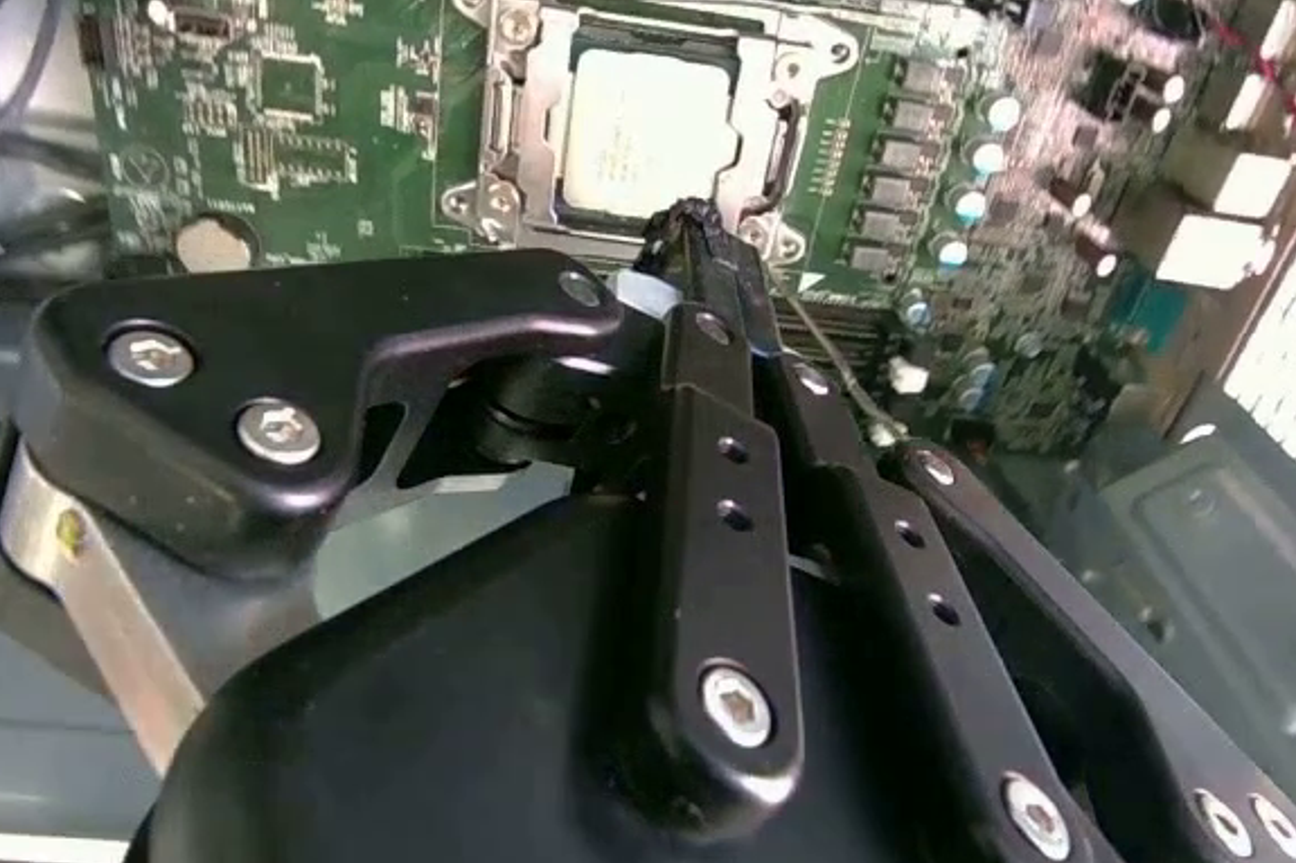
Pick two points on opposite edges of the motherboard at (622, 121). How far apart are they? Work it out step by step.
Actual size ≈ 30.2 cm
Edge pixels: (98, 121), (1254, 121)
Size in pixels = 1254 − 98 = 1156 px
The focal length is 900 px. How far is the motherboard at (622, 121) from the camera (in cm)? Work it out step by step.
Depth = focal length × actual size / size in pixels = 900 × 30.2 / 1156 = 23.5 cm
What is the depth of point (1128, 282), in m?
0.265
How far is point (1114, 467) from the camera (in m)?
0.278
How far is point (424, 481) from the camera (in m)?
0.107
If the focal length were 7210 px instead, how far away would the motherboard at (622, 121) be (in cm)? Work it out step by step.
Depth = focal length × actual size / size in pixels = 7210 × 30.2 / 1156 = 188.4 cm
